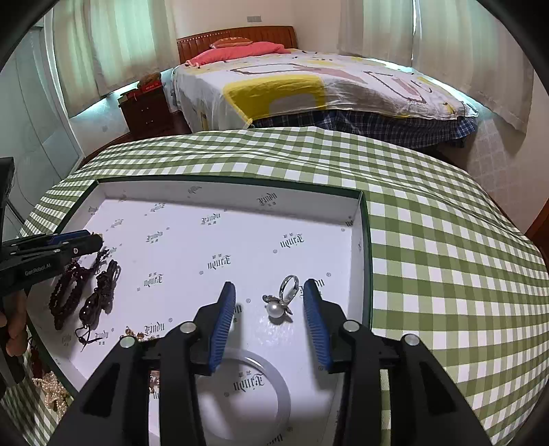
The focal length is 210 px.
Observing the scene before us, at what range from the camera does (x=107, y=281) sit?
5.61 inches

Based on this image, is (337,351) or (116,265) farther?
(116,265)

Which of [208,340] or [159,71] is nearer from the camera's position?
[208,340]

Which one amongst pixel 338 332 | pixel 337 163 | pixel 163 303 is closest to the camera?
pixel 338 332

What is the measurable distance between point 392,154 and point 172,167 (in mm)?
333

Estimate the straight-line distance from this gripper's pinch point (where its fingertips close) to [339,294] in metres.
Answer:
0.048

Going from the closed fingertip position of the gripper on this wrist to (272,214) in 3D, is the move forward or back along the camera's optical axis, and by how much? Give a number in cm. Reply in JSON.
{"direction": "forward", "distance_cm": 5.4}

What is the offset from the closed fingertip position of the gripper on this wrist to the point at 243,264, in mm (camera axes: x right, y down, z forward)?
(-20, -15, 27)

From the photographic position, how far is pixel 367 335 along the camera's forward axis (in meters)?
0.067

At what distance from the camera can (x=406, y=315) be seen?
11.8 cm

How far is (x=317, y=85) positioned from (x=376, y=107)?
0.212m

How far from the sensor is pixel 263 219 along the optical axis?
0.182 metres

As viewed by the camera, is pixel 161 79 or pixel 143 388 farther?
pixel 161 79

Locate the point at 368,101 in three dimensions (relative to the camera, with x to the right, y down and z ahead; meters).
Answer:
(0.261, -0.348, 0.419)

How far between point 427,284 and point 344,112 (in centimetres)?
43.7

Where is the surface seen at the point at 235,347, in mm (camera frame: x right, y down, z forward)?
(-20, 70, 118)

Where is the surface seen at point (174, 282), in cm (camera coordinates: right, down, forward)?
(-7.3, 3.6, 15.0)

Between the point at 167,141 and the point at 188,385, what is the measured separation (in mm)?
390

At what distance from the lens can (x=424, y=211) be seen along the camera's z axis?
17.0 centimetres

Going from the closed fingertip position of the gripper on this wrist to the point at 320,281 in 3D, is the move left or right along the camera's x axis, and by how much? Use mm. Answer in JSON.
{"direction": "right", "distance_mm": 35}

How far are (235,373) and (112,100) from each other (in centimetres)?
257.4

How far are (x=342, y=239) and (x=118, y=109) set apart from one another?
2.551 metres

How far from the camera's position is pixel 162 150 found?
30.8cm

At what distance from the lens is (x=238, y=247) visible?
0.166 metres

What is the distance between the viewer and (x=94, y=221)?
0.688 feet

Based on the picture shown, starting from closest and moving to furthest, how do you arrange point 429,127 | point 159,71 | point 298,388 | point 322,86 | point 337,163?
point 298,388 → point 337,163 → point 322,86 → point 429,127 → point 159,71

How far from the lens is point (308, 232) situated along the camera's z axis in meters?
0.169
